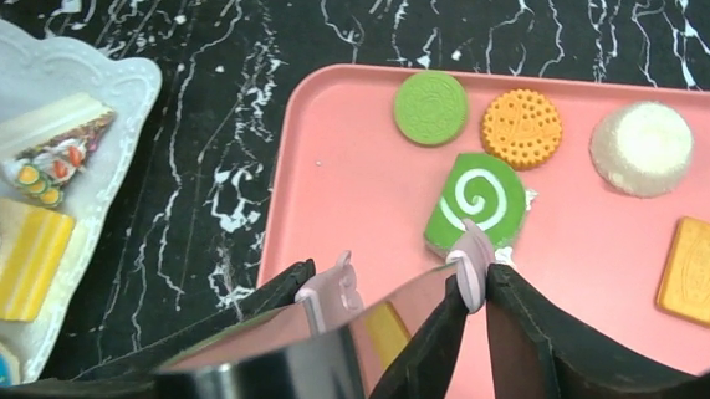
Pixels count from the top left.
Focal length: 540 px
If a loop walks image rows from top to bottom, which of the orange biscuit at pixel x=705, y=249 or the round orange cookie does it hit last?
The orange biscuit
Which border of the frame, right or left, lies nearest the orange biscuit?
Right
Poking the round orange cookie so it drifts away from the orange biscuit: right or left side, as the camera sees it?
Right
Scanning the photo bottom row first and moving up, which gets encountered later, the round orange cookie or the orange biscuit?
The round orange cookie
